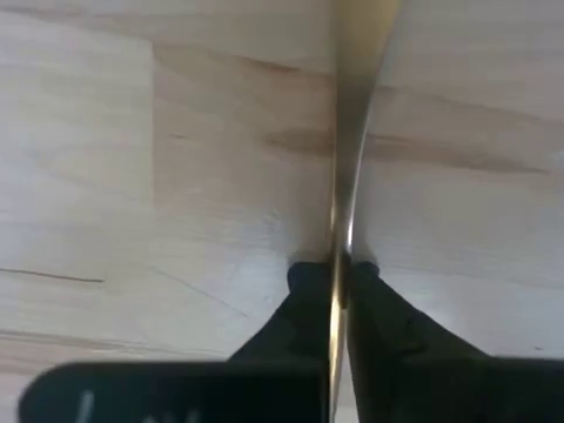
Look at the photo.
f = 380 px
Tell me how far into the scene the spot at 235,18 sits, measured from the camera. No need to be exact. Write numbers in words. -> seven centimetres
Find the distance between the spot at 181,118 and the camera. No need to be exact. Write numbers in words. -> eight centimetres
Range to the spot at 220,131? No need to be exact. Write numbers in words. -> seven centimetres
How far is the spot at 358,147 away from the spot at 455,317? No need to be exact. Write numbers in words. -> six centimetres
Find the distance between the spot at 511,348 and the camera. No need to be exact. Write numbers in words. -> eleven centimetres
